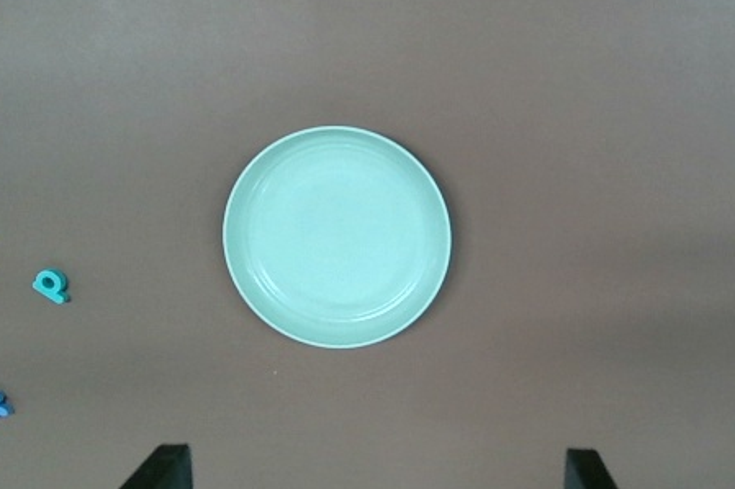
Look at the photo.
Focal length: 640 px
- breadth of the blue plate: 19.9 cm
